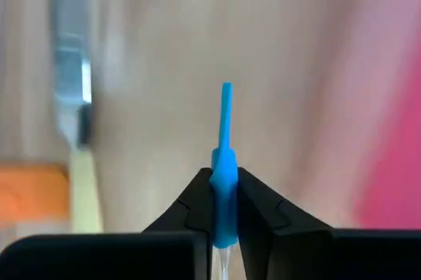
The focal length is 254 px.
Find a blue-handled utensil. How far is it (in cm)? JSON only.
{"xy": [225, 166], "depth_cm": 9.2}
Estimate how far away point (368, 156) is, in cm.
16.8
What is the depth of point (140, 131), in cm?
13.7
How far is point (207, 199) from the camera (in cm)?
7.6
